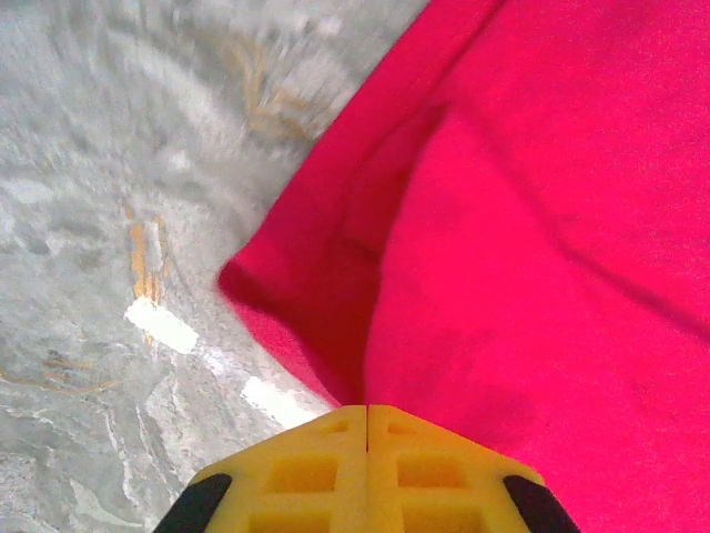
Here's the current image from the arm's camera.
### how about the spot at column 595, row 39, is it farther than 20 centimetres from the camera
No

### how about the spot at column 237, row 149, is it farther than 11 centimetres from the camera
Yes

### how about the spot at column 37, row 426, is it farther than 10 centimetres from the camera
Yes

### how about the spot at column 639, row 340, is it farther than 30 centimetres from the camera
No

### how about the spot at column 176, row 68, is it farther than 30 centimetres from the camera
No

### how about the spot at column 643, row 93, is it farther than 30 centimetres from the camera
No

